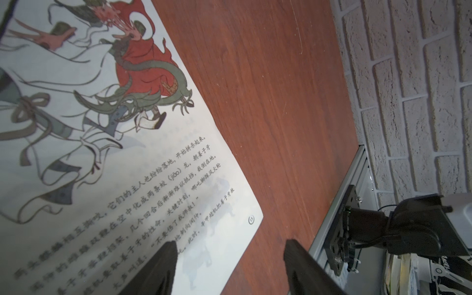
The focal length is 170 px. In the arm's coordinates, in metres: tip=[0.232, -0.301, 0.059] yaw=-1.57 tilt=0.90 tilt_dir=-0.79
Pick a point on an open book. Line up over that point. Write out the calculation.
Open book: pixel (114, 166)
Spot straight below the gripper: (193, 222)
Error right in the picture ≈ -0.054 m
Error up in the picture ≈ 0.041 m
Picture right, in the arm's axes = (cos(yaw), sin(yaw)) = (cos(-1.57), sin(-1.57)) = (0.001, -1.000)
Picture up, in the arm's axes = (-sin(yaw), cos(yaw)) = (1.000, 0.001)
Move = error right · picture right + error up · picture up = -0.054 · (0.001, -1.000) + 0.041 · (1.000, 0.001) = (0.041, 0.054) m
New position = tip + move = (0.232, -0.301) + (0.041, 0.054) = (0.273, -0.247) m
Distance to move = √(0.041² + 0.054²) = 0.068 m
Already lined up (within 0.02 m)? 0.068 ≥ 0.02, so no
